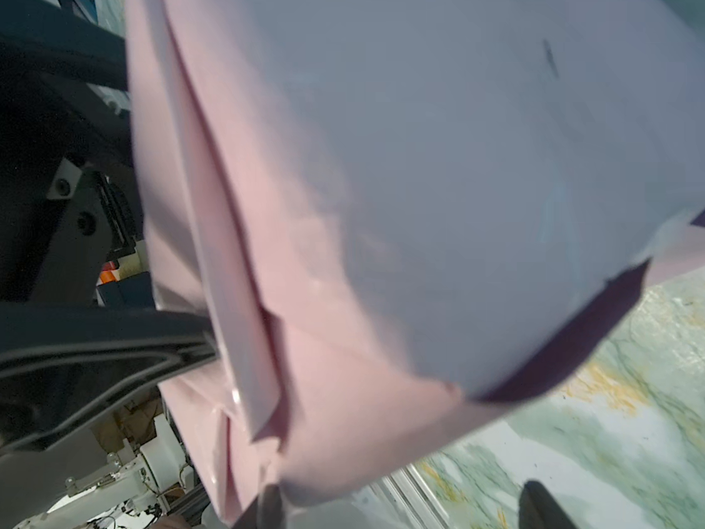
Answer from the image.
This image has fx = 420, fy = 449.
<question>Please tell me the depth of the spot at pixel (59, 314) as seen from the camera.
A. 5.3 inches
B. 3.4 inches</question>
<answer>B</answer>
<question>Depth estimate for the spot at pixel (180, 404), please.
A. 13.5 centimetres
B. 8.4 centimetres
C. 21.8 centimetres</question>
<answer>A</answer>
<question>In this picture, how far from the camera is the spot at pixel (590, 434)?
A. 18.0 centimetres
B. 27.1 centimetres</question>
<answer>A</answer>
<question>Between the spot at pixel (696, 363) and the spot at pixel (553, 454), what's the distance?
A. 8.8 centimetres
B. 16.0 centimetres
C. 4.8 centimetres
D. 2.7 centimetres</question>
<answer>A</answer>
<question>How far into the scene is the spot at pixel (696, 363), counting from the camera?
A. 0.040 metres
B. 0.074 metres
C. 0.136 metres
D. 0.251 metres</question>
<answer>C</answer>
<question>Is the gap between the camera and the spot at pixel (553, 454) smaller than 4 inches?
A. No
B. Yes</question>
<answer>A</answer>
